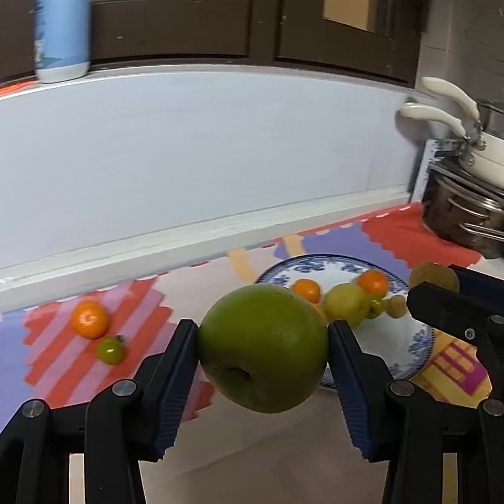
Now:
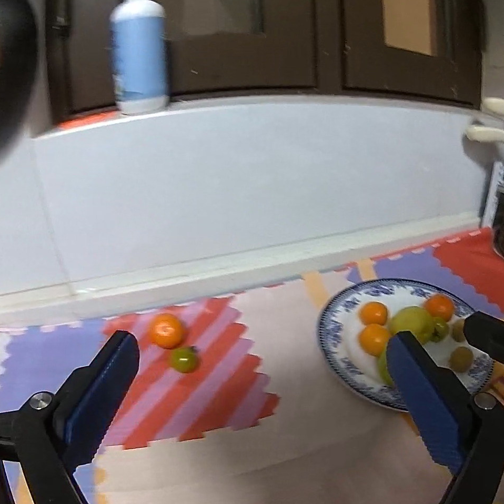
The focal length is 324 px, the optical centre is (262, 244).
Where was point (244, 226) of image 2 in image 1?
[166, 202]
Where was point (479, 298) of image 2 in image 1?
[410, 273]
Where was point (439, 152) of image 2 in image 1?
[370, 128]
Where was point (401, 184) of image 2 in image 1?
[330, 159]
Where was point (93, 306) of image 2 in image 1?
[13, 297]
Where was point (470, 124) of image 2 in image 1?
[405, 101]
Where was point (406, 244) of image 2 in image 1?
[334, 219]
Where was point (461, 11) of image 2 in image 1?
out of view
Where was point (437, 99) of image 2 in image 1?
[371, 75]
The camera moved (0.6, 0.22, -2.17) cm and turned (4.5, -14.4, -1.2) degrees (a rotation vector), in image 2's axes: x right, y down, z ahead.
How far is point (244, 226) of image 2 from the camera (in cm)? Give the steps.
Same point in image 1: (166, 202)
Lens distortion: small
With the camera's turn undone = (166, 202) rotated by (-4.5, 14.4, 1.2) degrees = (251, 228)
Parallax in x = 251 - 244 = 7 px, too small to triangulate
Depth ≈ 40.6 cm
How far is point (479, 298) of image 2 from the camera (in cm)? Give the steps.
Same point in image 1: (410, 273)
Lens distortion: too large to triangulate
Depth ≈ 39.6 cm
